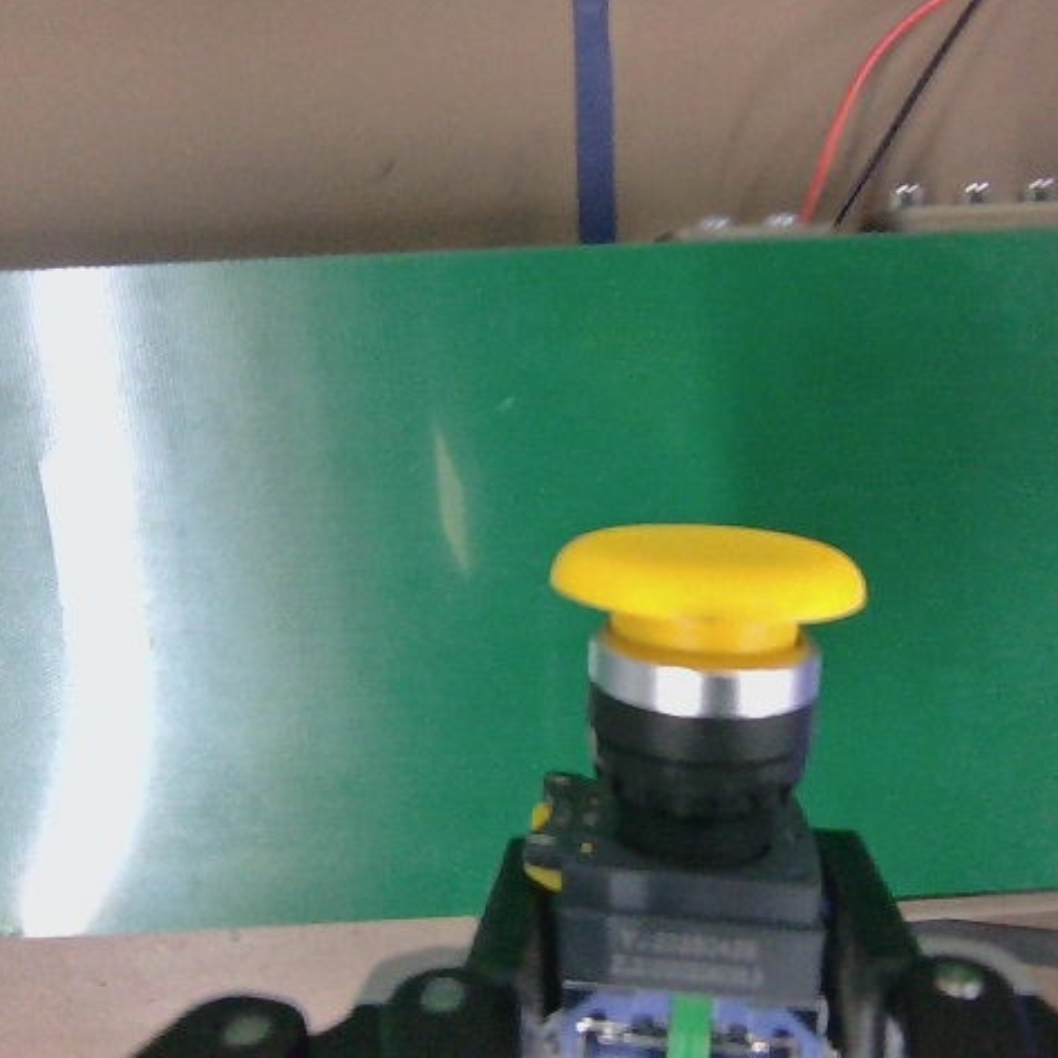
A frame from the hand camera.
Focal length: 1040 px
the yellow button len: 0.044 m
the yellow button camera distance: 0.141 m
